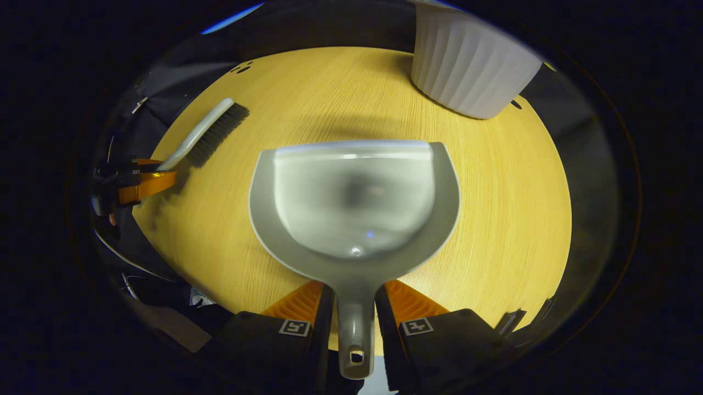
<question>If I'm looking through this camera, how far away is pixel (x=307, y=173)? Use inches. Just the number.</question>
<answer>6.9</answer>
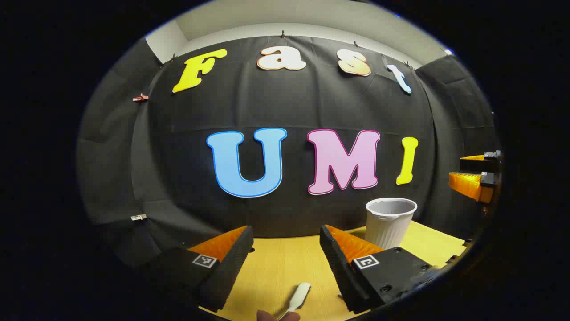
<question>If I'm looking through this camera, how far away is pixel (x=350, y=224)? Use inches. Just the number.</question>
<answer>24.3</answer>
